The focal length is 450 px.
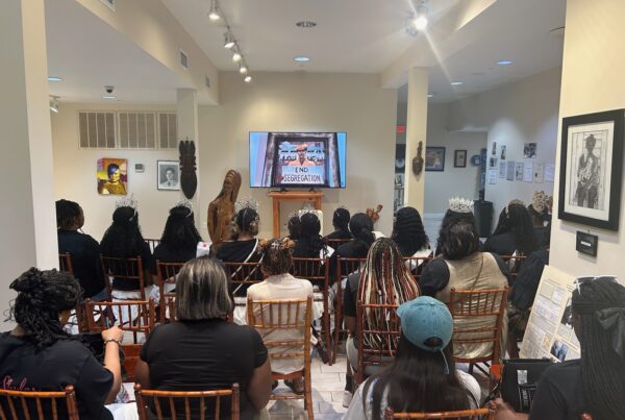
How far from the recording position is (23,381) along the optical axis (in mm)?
1408

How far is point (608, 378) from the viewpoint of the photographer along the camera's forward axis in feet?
3.73

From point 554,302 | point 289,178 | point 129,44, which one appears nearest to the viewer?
point 554,302

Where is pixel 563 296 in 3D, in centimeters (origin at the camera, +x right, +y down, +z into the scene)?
(126, 43, 223)

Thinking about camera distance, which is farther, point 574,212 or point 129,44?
point 129,44

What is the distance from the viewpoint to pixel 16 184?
6.72 feet

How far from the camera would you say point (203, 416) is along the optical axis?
1.48 metres

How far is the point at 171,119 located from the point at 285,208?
2549mm

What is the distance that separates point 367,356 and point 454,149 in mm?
9577

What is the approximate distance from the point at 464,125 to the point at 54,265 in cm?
932

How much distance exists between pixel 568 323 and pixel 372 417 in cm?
127

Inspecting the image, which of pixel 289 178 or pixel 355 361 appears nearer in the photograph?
pixel 355 361

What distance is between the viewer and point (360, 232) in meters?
3.50

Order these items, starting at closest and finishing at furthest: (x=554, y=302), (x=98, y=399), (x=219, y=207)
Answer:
1. (x=98, y=399)
2. (x=554, y=302)
3. (x=219, y=207)

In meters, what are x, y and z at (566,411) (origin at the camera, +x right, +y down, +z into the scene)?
(0.67, 0.53, 1.18)

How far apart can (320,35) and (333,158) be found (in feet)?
7.87

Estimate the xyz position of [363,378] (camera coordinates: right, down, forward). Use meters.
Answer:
(0.28, 0.93, 2.45)

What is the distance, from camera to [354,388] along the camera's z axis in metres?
2.73

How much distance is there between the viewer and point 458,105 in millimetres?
10281

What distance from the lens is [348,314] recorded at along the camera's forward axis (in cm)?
263

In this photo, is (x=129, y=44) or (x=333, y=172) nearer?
(x=129, y=44)

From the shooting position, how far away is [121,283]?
137 inches

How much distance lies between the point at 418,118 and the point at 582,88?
131 inches
